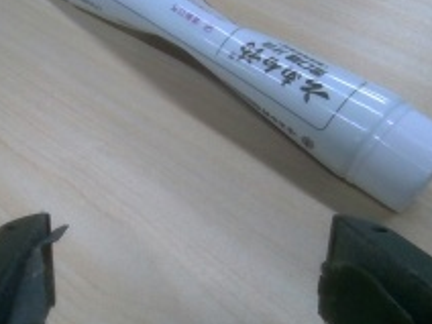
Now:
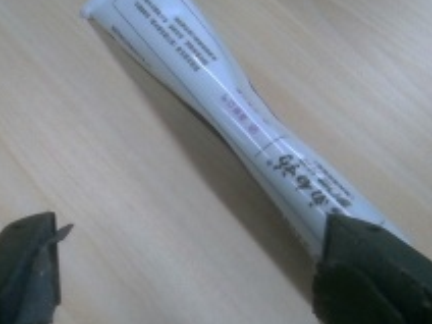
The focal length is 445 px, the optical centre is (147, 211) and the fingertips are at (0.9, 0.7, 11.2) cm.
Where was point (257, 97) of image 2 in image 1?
[210, 7]
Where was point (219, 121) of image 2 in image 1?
[172, 32]
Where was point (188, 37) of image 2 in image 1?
out of view
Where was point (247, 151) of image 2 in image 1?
[206, 52]
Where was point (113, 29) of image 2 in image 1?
out of view
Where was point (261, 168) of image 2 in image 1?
[223, 63]
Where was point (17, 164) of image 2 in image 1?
out of view
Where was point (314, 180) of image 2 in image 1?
[281, 59]
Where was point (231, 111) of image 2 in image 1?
[182, 19]
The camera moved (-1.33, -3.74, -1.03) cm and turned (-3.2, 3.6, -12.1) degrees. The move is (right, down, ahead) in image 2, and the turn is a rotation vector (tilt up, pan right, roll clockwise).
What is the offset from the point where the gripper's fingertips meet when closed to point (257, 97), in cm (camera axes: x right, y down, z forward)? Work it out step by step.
Same point in image 1: (210, 7)
Lens distortion: small
Corrected for the turn = (210, 7) rotated by (3.2, -3.6, 12.1) degrees = (228, -6)
Disparity in y = -6 - 97 = -103 px
Pixels from centre = -6 - 211 = -217 px
Depth = (focal length × move down - pixels from centre × move ahead) / disparity = (445 × (-3.74) - (-217) × (-1.03)) / (-103) = (-1664.3 - 223.51) / (-103) = -1887.81 / (-103) = 18.3 cm
Right of the camera = (x - centre x) × depth / focal length = (257 - 147) × 18.3 / 445 = 4.5 cm
Down from the camera = (y - centre y) × depth / focal length = (97 - 211) × 18.3 / 445 = -4.7 cm
From the fingertips = (right, down, depth) - fingertips = (4.5, -4.7, 18.3) - (0.9, 0.7, 11.2) = (3.6, -5.4, 7.1) cm
Is that point where the fingertips would close? no
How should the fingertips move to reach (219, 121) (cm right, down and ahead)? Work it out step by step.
Same point in image 1: (172, 32)
Lens distortion: small
Corrected for the turn = (172, 32) rotated by (3.2, -3.6, 12.1) degrees = (185, 10)
Disparity in y = 10 - 121 = -111 px
Pixels from centre = 10 - 211 = -201 px
Depth = (focal length × move down - pixels from centre × move ahead) / disparity = (445 × (-3.74) - (-201) × (-1.03)) / (-111) = (-1664.3 - 207.03) / (-111) = -1871.33 / (-111) = 16.9 cm
Right of the camera = (x - centre x) × depth / focal length = (219 - 147) × 16.9 / 445 = 2.7 cm
Down from the camera = (y - centre y) × depth / focal length = (121 - 211) × 16.9 / 445 = -3.4 cm
From the fingertips = (right, down, depth) - fingertips = (2.7, -3.4, 16.9) - (0.9, 0.7, 11.2) = (1.8, -4.1, 5.7) cm
Is that point where the fingertips would close? no
